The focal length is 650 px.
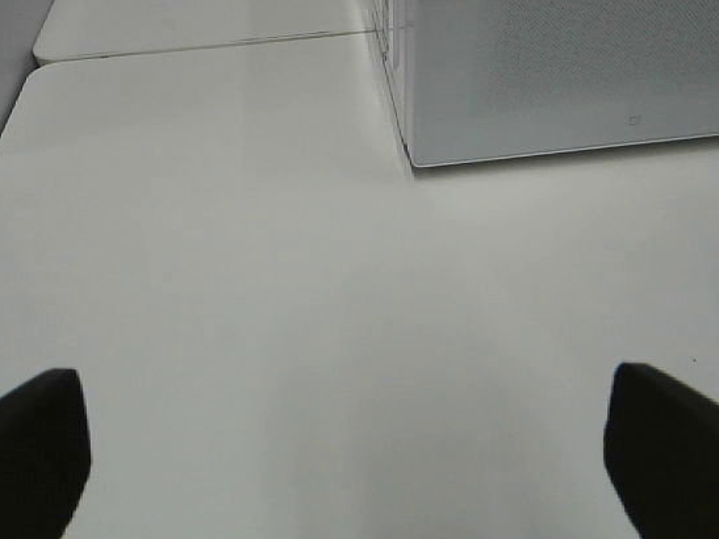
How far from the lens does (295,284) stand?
0.460 metres

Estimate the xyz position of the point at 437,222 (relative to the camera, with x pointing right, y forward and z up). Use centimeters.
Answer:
(5.9, 49.0, 3.5)

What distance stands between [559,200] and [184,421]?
31.2 centimetres

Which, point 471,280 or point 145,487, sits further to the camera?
point 471,280

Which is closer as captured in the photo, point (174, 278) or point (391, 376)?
point (391, 376)

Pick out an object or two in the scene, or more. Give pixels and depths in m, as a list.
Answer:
- bare table (260,287): 0.460 m

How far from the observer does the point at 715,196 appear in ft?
1.604

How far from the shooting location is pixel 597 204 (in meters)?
0.492

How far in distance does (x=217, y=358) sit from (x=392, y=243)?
150 millimetres

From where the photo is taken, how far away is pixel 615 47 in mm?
441

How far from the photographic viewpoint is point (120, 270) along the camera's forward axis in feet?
1.568

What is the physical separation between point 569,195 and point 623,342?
133mm

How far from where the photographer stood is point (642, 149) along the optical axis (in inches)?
20.73

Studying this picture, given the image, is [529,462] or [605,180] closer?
[529,462]

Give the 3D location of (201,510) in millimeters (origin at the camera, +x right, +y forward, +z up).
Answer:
(-86, 361, -131)

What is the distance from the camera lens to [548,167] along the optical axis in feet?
1.706

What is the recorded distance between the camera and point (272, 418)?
15.50 inches

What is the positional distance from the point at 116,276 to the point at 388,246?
0.200 m
